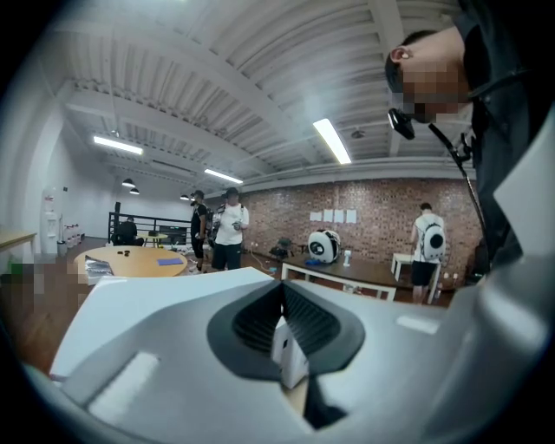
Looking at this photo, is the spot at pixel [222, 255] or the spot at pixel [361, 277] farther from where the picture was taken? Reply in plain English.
The spot at pixel [222, 255] is the farther one.
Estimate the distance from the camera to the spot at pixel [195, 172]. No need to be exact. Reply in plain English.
Depth: 3.7 meters.
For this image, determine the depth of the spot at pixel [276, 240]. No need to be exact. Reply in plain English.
Roughly 3.7 meters.
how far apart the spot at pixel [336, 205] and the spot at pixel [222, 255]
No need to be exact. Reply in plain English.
Best guess: 2.5 meters.
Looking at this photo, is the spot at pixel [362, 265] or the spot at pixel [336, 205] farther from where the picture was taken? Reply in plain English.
The spot at pixel [336, 205].
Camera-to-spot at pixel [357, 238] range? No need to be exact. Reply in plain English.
It's about 2.5 meters away.
